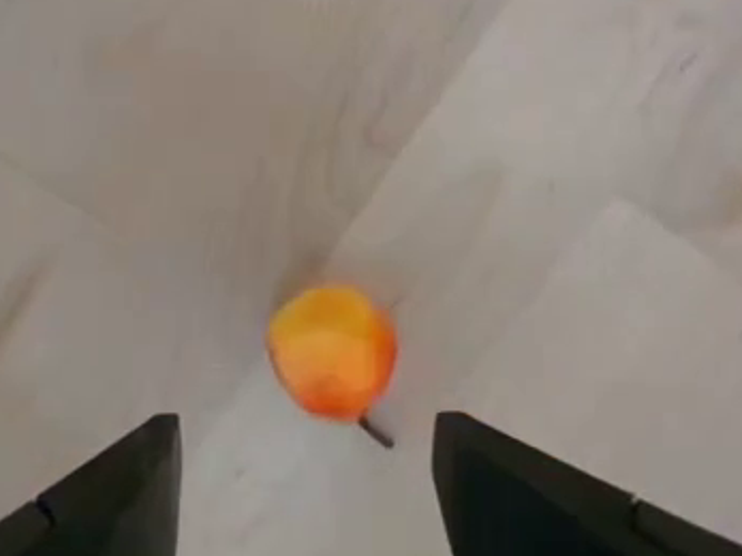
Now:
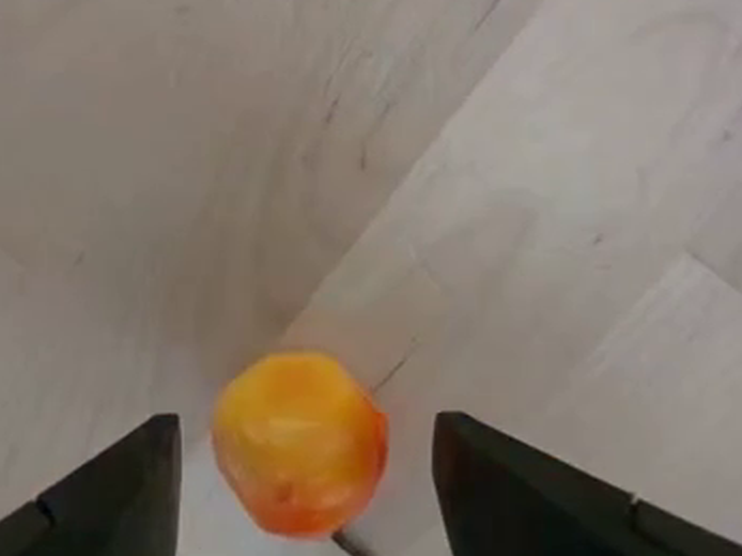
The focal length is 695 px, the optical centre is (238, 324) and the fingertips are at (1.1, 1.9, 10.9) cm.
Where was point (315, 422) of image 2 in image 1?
[344, 336]
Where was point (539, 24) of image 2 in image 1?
[500, 29]
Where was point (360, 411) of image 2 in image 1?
[377, 328]
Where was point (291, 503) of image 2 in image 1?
[328, 392]
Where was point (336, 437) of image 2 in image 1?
[360, 346]
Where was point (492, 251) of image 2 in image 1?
[473, 201]
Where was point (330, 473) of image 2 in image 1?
[356, 371]
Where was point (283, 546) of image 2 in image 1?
[321, 432]
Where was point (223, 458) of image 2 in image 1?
[277, 364]
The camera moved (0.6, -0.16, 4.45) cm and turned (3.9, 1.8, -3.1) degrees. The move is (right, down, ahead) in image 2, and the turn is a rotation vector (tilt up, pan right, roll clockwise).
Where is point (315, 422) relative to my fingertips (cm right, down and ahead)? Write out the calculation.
In image 1: (344, 336)
Lens distortion: small
With the camera's turn undone = (344, 336) rotated by (-3.9, -1.8, 3.1) degrees = (320, 388)
Disparity in y = 388 - 422 = -34 px
Pixels from centre = 388 - 324 = 64 px
Depth = (focal length × move down - pixels from centre × move ahead) / disparity = (695 × (-0.16) - 64 × 4.45) / (-34) = (-111.2 - 284.8) / (-34) = -396 / (-34) = 11.6 cm
Right of the camera = (x - centre x) × depth / focal length = (315 - 238) × 11.6 / 695 = 1.3 cm
Down from the camera = (y - centre y) × depth / focal length = (422 - 324) × 11.6 / 695 = 1.6 cm
From the fingertips = (right, down, depth) - fingertips = (1.3, 1.6, 11.6) - (1.1, 1.9, 10.9) = (0.2, -0.3, 0.7) cm
Between the fingers? maybe
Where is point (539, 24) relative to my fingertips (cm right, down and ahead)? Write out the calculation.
In image 1: (500, 29)
Lens distortion: small
With the camera's turn undone = (500, 29) rotated by (-3.9, -1.8, 3.1) degrees = (483, 100)
Disparity in y = 100 - 24 = 76 px
Pixels from centre = 100 - 324 = -224 px
Depth = (focal length × move down - pixels from centre × move ahead) / disparity = (695 × (-0.16) - (-224) × 4.45) / 76 = (-111.2 - (-996.8)) / 76 = 885.6 / 76 = 11.7 cm
Right of the camera = (x - centre x) × depth / focal length = (539 - 238) × 11.7 / 695 = 5.1 cm
Down from the camera = (y - centre y) × depth / focal length = (24 - 324) × 11.7 / 695 = -5.1 cm
From the fingertips = (right, down, depth) - fingertips = (5.1, -5.1, 11.7) - (1.1, 1.9, 10.9) = (4.0, -7.0, 0.8) cm
Between the fingers? no
